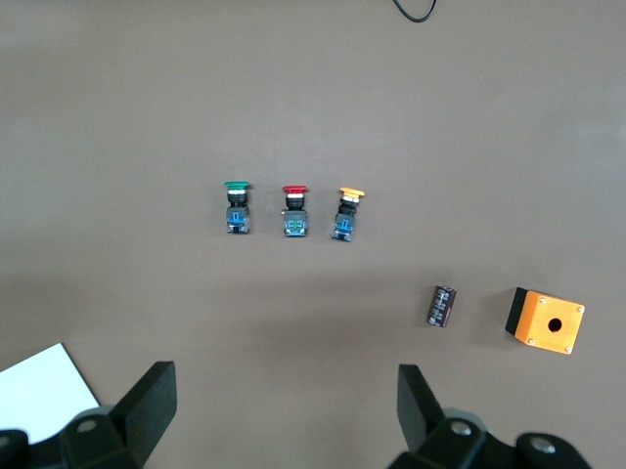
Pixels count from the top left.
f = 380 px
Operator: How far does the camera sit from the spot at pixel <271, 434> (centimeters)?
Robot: 64.2
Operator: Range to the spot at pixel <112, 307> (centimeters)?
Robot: 62.4
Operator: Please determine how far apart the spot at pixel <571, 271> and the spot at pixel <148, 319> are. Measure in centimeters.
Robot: 70.4
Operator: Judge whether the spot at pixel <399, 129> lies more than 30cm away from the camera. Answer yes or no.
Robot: yes
